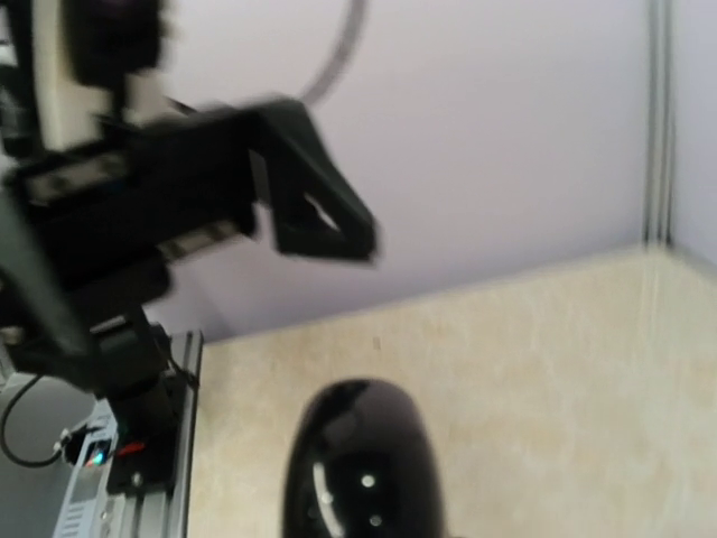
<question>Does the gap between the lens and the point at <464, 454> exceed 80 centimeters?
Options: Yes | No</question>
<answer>No</answer>
